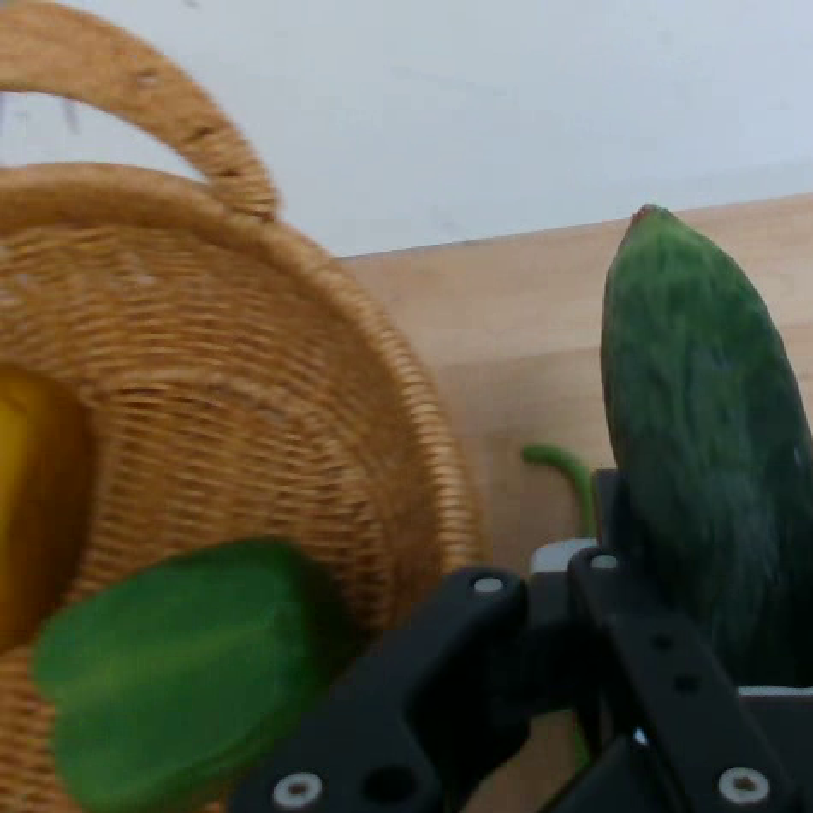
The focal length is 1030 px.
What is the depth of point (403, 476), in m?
0.309
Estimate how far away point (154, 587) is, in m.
0.278
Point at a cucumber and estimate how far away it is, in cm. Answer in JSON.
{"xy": [711, 427], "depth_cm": 16.1}
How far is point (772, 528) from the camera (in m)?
0.157
